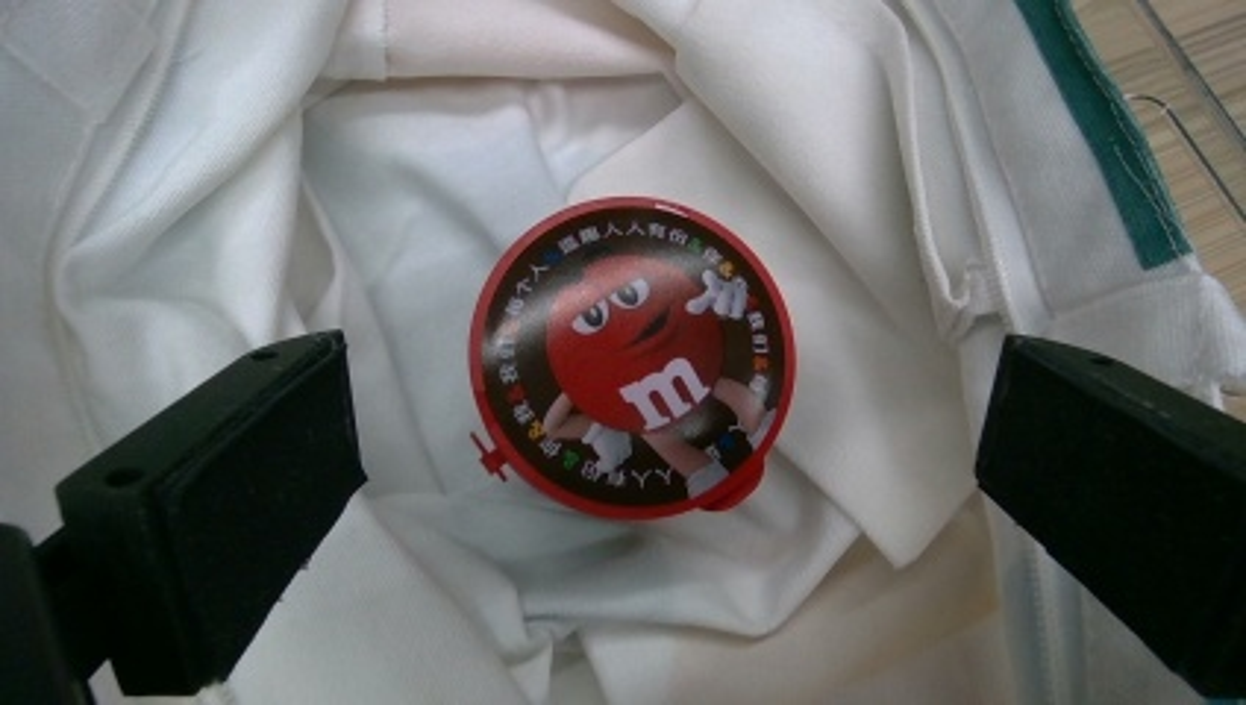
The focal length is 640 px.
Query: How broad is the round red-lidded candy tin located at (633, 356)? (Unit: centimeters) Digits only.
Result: 6.2
